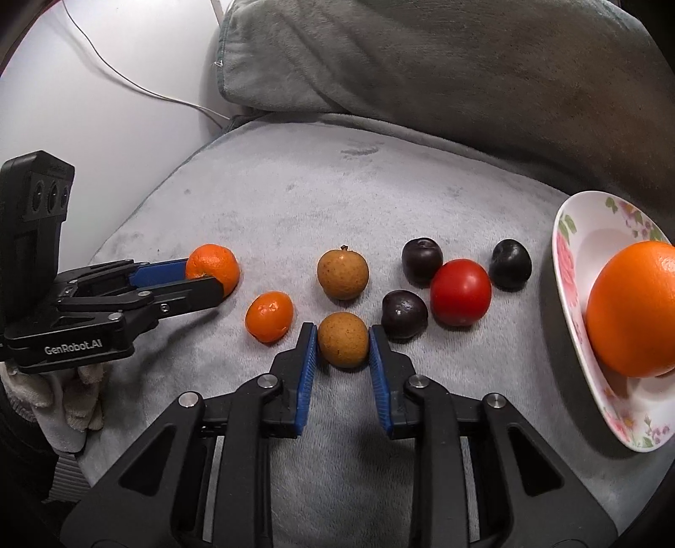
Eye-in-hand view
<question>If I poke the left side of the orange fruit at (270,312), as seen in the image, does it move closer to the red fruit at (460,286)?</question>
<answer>yes</answer>
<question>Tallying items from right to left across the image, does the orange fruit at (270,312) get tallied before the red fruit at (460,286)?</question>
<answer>no</answer>
